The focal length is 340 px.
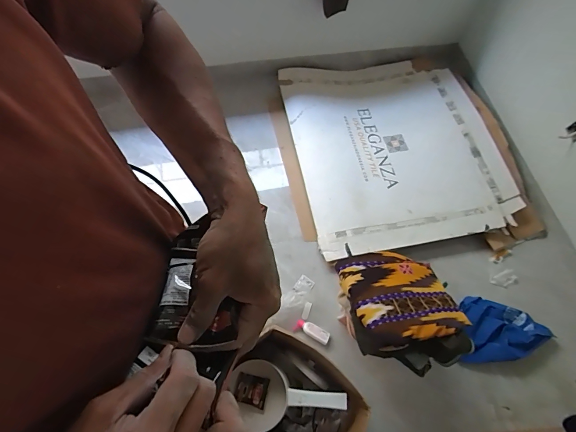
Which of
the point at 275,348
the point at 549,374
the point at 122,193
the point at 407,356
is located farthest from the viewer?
the point at 549,374

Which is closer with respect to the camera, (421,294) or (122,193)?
(122,193)

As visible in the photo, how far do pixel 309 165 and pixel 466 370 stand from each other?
39.58 inches

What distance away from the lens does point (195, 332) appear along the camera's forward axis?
29.4 centimetres

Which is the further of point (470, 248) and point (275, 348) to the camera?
point (470, 248)

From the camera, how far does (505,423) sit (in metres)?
1.178

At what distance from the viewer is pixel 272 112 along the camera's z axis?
164.4cm

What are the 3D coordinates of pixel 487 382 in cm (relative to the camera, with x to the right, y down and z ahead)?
(72.8, 60.6, 123.3)

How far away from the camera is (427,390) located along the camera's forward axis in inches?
48.77

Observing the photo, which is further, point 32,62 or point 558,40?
point 558,40

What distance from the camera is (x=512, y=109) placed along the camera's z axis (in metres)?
1.483

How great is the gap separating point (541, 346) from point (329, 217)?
0.915 metres

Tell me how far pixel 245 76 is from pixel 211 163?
4.987 feet

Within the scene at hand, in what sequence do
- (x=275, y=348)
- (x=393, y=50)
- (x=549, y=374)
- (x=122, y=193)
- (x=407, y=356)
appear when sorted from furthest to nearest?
(x=393, y=50) > (x=549, y=374) > (x=275, y=348) > (x=407, y=356) > (x=122, y=193)

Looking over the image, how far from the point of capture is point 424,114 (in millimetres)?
1630

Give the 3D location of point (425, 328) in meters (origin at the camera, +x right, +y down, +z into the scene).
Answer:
(0.374, 0.306, 0.918)

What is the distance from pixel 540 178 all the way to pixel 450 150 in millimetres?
396

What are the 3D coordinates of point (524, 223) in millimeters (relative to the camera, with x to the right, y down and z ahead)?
(1010, 33, 1448)

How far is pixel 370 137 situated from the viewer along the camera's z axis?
1.593 meters

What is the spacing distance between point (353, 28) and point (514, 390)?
1.585 metres

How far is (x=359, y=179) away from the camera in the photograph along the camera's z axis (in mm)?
1489

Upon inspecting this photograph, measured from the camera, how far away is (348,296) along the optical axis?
3.333 ft

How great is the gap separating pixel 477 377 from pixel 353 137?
3.572ft
